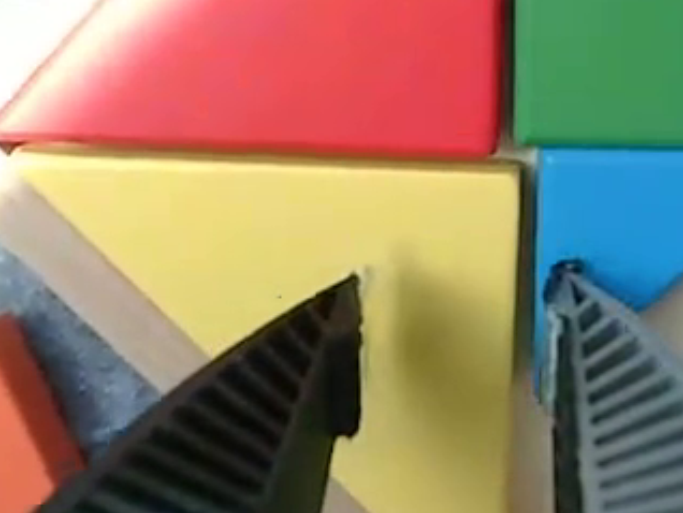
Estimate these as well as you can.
Query: How far back from the lens is the spot at pixel (5,496)? Answer in a sentence.
Result: The camera depth at the spot at pixel (5,496) is 6.0 in.
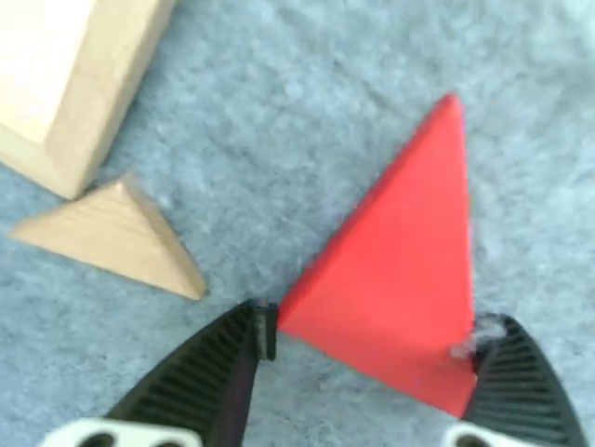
Query: How far back from the lens is the red triangle at pixel (400,270)? Answer in a sentence.
Result: The camera depth at the red triangle at pixel (400,270) is 3.7 in.
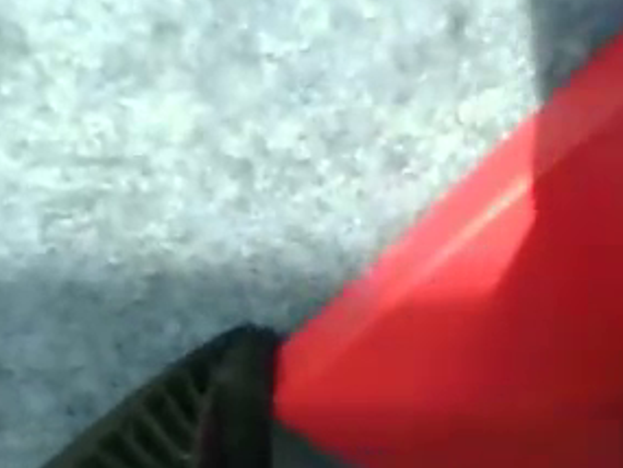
Query: How far back from the lens is the red triangle at pixel (584,243)? Answer in a sentence.
Result: The camera depth at the red triangle at pixel (584,243) is 3.8 in.
